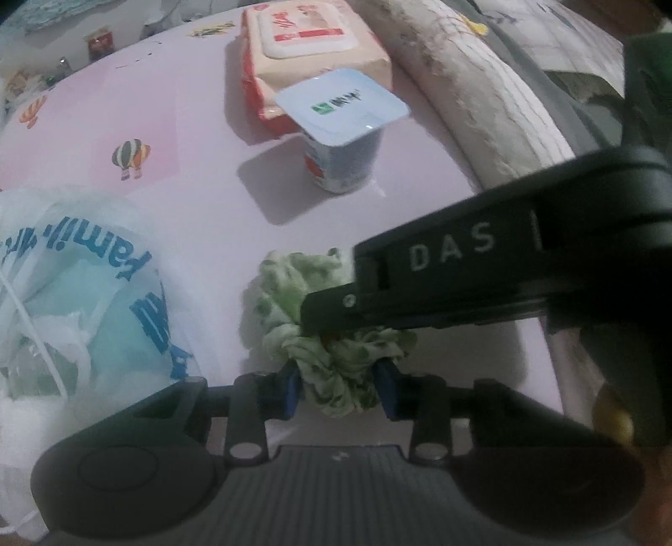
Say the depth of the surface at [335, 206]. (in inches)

8 inches.

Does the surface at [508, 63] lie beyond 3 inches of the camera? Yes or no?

Yes.

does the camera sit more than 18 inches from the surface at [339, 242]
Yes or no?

No.

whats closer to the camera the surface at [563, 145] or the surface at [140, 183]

The surface at [563, 145].

